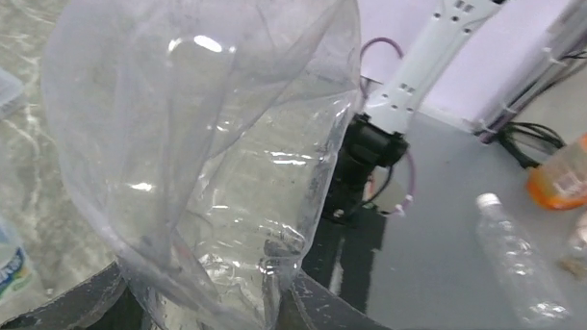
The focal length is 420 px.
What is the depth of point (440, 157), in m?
0.77
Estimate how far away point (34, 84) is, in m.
0.67
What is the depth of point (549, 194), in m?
0.72
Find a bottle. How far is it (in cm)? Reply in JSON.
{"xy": [525, 281], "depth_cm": 59.0}
